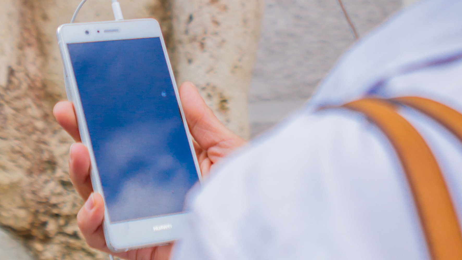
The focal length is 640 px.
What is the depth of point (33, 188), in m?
0.529
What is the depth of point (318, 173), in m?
0.184
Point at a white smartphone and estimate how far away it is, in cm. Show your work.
Pixel: (131, 128)
Opposite edges: (106, 22), (157, 244)
Apparent size = √((157 − 106)² + (244 − 22)²) = 228 px
Actual size ≈ 14.3 cm
Depth = focal length × actual size ÷ apparent size = 640 × 14.3 ÷ 228 = 40.1 cm
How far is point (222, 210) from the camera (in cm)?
19.2
